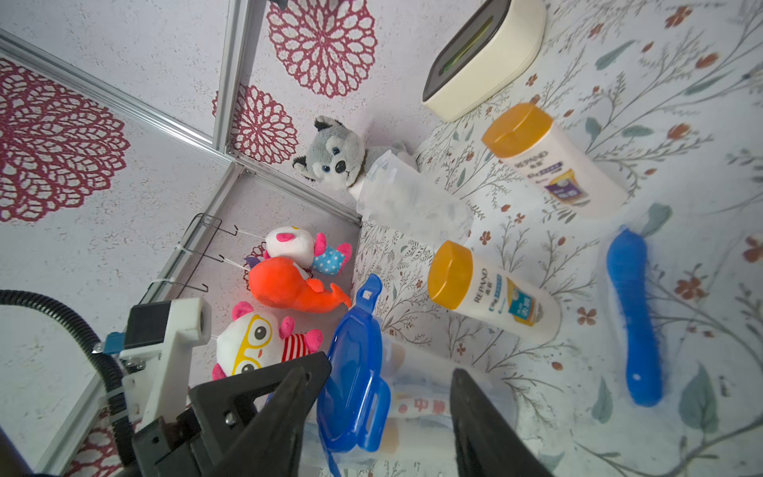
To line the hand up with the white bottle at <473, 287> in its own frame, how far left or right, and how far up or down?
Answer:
2.5 inches to the right / 0.9 inches down
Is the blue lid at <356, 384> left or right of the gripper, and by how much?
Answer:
0.6 inches to the left
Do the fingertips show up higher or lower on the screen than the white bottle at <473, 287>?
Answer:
lower
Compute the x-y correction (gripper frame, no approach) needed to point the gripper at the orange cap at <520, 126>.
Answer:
3.5 inches to the right / 2.7 inches up
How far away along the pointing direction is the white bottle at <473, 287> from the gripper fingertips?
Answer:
3.3 inches
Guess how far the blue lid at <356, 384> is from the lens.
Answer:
6.4 inches
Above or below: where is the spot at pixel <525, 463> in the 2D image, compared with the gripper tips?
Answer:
below
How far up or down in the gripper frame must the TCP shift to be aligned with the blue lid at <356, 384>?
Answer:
2.4 inches down
